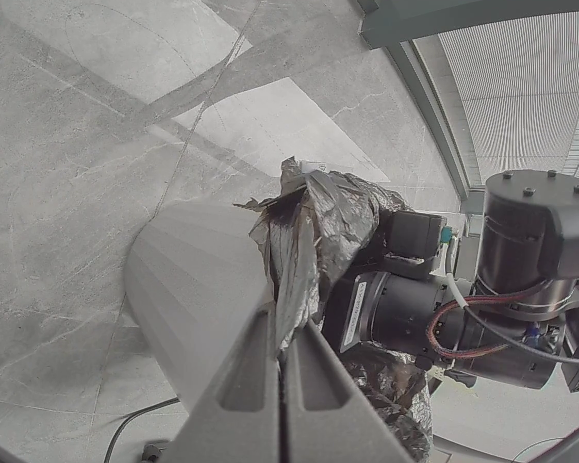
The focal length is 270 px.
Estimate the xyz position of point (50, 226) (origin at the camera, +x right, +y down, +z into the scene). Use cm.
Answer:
(-24.1, 0.9, 21.5)

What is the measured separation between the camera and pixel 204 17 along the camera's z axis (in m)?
0.271

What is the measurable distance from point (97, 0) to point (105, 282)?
0.324 metres

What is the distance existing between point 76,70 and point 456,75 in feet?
3.497

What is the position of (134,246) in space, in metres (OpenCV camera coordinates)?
(-0.170, 0.023, 0.274)

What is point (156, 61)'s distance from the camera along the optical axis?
249mm

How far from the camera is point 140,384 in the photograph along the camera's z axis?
0.320 m

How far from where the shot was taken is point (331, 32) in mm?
456

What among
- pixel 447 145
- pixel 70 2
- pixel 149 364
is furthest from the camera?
pixel 447 145

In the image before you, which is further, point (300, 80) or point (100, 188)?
point (300, 80)

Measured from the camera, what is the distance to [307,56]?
1.372 ft

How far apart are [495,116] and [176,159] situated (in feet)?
3.962

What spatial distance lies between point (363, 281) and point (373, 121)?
0.567 metres

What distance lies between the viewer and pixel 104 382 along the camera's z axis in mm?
284

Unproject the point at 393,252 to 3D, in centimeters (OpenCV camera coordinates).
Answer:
(6.9, 1.6, 17.5)

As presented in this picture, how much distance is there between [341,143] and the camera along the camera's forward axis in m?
0.531

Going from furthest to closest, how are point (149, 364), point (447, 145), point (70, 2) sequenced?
point (447, 145), point (149, 364), point (70, 2)

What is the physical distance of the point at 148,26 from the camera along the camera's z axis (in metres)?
0.228

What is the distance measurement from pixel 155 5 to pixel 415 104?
2.945 feet

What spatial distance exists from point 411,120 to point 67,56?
93.1 cm

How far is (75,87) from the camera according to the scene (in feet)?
0.646

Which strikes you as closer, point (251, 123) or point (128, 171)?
point (128, 171)

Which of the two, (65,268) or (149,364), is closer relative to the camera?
(65,268)
